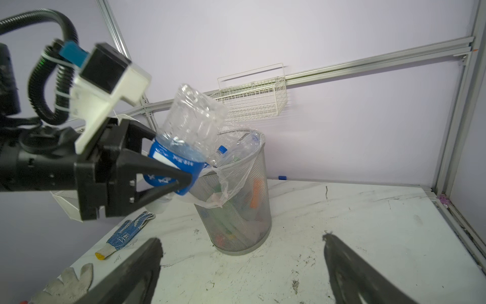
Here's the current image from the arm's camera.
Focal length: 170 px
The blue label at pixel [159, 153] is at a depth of 8 in.
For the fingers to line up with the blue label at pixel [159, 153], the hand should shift 4 in left.
